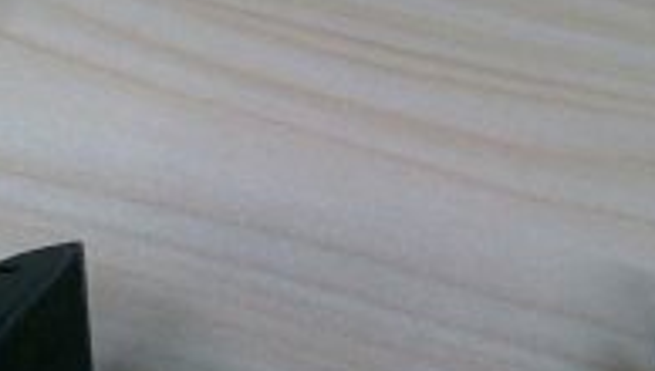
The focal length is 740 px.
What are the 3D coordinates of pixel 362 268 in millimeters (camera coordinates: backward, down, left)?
(-111, 13, -5)

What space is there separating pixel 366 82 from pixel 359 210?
1.03 inches

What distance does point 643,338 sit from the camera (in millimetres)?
106

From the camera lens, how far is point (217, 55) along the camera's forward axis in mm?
133

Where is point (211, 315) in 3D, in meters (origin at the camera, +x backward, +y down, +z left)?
(-0.106, 0.019, 0.017)

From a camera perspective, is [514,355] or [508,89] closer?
[514,355]

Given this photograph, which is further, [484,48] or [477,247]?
[484,48]

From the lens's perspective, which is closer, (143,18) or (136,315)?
(136,315)

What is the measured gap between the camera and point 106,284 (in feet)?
0.35

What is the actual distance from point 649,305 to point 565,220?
0.69 inches

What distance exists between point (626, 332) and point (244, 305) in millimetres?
56

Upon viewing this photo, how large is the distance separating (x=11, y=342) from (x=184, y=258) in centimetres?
4.7

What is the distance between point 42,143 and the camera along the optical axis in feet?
0.40

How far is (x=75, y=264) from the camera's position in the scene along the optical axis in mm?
78

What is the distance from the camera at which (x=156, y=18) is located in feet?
0.45

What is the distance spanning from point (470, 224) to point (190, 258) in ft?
0.14

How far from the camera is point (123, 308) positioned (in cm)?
10.6

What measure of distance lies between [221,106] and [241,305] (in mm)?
37

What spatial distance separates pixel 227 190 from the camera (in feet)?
0.39

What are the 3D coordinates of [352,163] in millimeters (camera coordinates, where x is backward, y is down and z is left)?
(-121, -3, -4)

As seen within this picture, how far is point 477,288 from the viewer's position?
109mm
